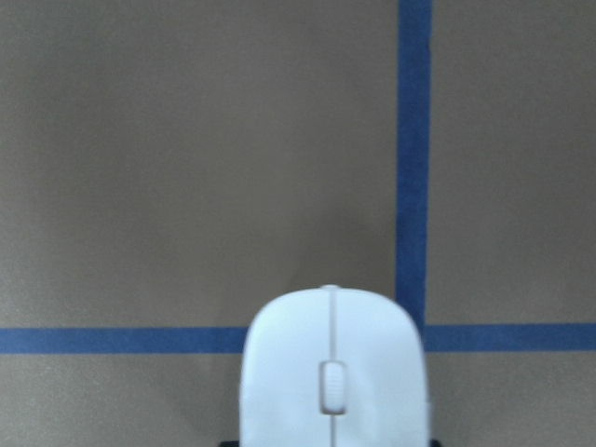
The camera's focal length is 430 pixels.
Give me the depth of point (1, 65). 0.148 m
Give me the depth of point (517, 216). 0.147 m
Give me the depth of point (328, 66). 0.142 m
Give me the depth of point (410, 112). 0.144 m
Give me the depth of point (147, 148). 0.152 m
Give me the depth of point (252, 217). 0.154 m
